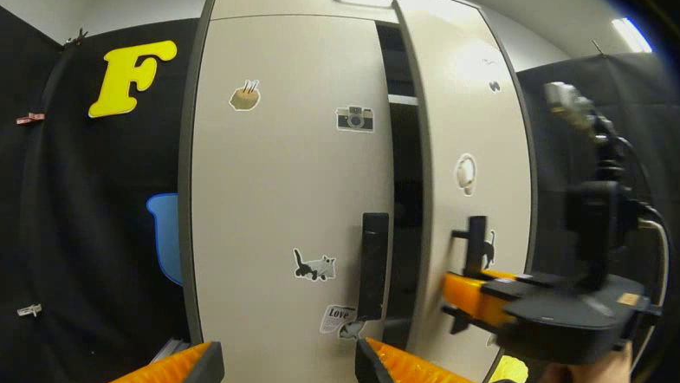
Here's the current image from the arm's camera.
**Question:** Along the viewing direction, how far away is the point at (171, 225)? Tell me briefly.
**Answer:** 646 millimetres, roughly.

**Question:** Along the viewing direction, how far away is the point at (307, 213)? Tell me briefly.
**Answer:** 332 millimetres, roughly.

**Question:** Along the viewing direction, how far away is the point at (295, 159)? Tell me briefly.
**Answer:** 333 millimetres, roughly.

